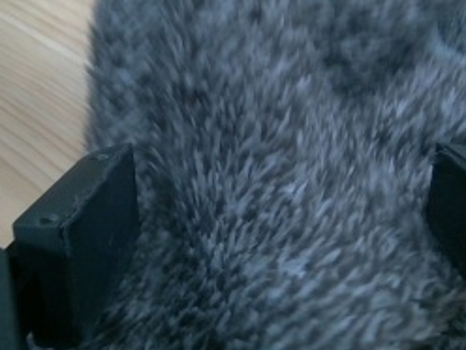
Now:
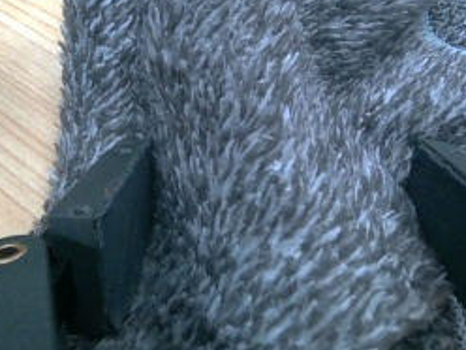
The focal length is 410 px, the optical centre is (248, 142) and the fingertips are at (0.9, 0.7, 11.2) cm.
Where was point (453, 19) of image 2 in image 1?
[463, 27]
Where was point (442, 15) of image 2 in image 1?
[452, 24]
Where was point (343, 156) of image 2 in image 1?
[354, 171]
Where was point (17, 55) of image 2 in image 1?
[56, 73]
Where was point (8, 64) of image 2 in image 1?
[48, 82]
